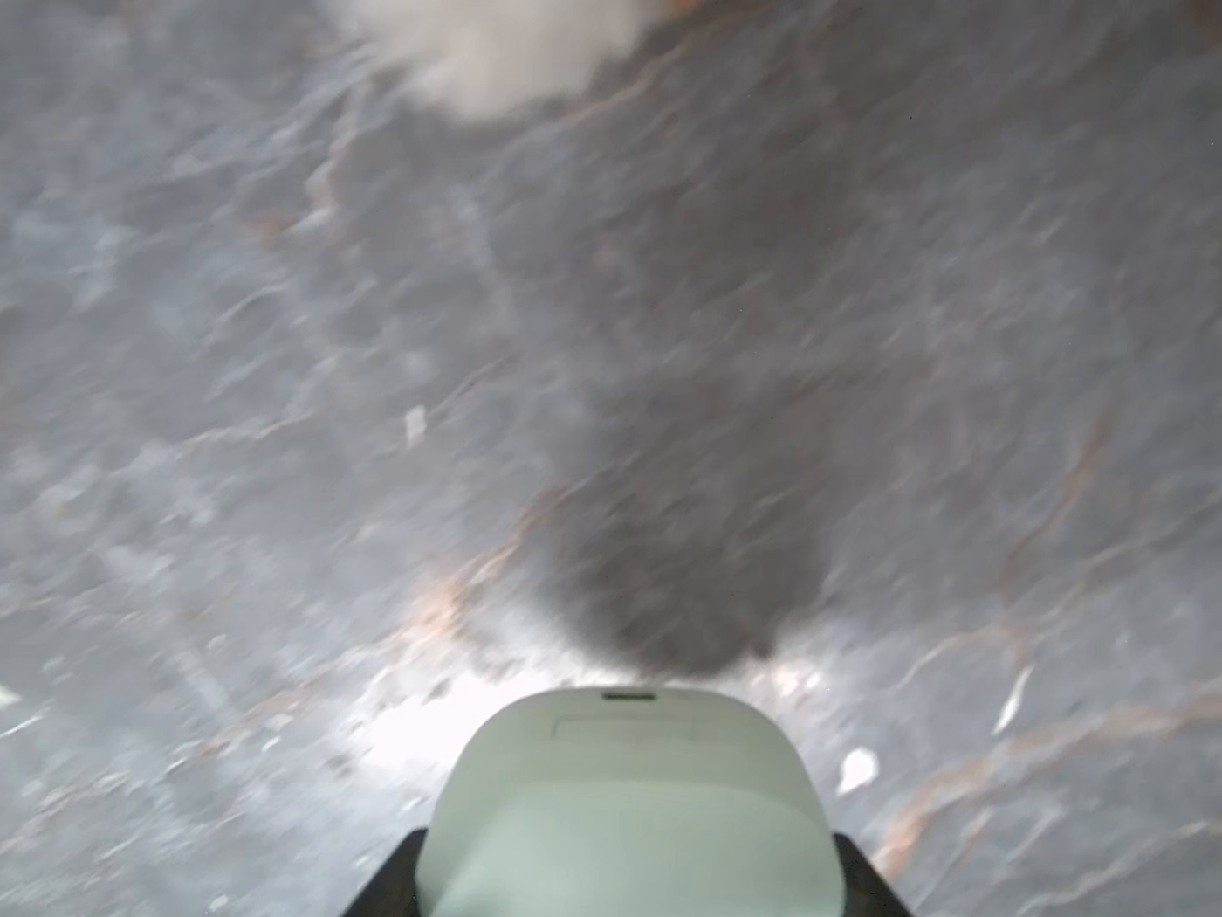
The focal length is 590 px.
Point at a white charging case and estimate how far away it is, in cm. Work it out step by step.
Location: (632, 879)
Edges: (422, 850), (835, 850)
Size in the image = 835 - 422 = 413 px
True size: about 5.4 cm
Depth = focal length * true size / size in the image = 590 * 5.4 / 413 = 7.7 cm
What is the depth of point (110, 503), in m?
0.124
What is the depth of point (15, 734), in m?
0.150
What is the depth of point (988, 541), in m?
0.106
